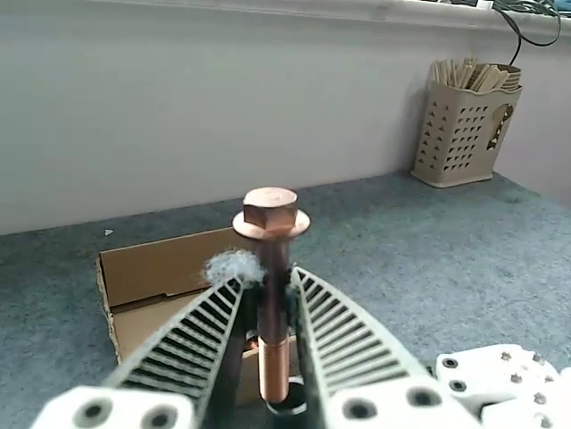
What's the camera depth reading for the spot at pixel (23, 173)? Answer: approx. 43.3 centimetres
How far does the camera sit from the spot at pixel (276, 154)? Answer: approx. 57.0 centimetres
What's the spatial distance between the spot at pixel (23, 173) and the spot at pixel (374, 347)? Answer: approx. 46.5 centimetres
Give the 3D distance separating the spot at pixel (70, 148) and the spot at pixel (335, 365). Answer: approx. 44.9 centimetres
